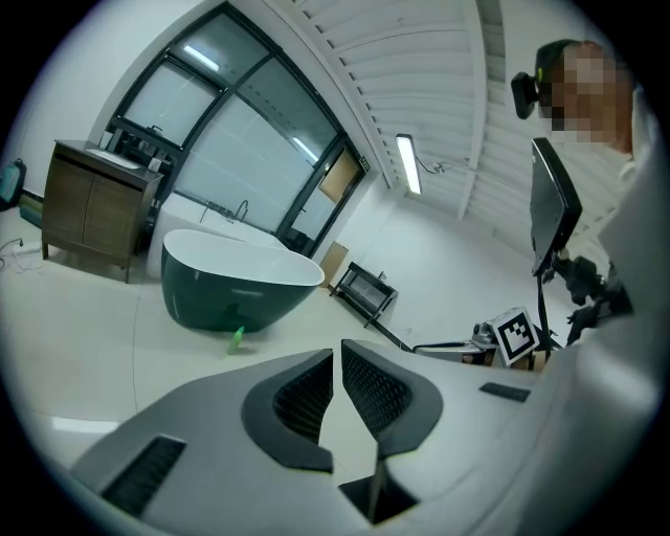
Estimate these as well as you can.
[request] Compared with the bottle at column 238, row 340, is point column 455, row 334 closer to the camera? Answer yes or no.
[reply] No
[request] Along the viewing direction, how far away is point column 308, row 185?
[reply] About 218.7 centimetres
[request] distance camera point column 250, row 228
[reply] About 183.5 centimetres
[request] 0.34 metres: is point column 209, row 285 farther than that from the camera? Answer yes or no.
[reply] Yes
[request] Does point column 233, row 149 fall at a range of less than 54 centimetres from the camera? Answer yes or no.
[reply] No
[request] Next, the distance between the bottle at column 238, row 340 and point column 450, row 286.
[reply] About 296.5 centimetres
